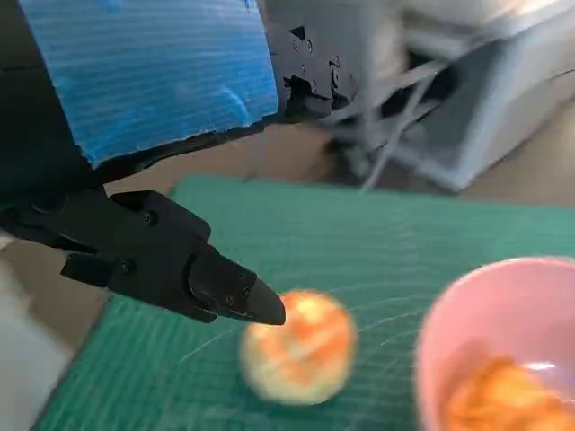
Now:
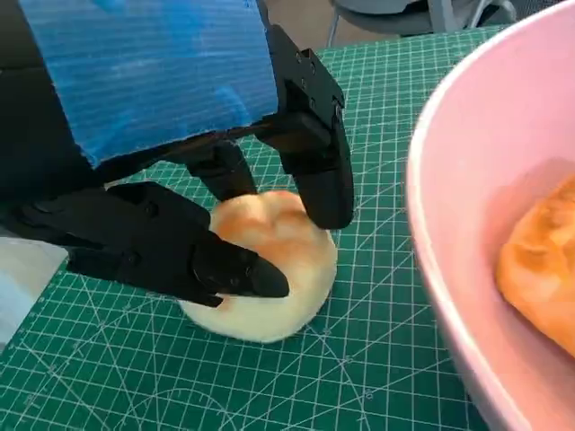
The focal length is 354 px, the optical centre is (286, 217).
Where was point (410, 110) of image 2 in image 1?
[374, 256]
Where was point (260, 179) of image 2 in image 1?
hidden
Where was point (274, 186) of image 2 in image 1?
hidden
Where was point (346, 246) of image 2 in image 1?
hidden
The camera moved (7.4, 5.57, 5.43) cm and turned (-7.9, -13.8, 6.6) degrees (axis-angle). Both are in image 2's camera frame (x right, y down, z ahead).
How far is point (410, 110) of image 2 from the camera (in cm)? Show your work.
In image 1: (374, 256)
Lens distortion: small
Corrected for the turn = (374, 256) rotated by (7.9, 13.8, -6.6) degrees = (473, 192)
Disparity in y = 192 - 110 = 82 px
Pixels from centre = 192 - 217 = -25 px
Depth = (focal length * move down - pixels from centre * move ahead) / disparity = (354 * 5.57 - (-25) * 5.43) / 82 = (1971.78 - (-135.75)) / 82 = 2107.53 / 82 = 25.7 cm
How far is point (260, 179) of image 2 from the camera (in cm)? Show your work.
In image 1: hidden, so can't triangulate
Depth by eye: about 25.3 cm
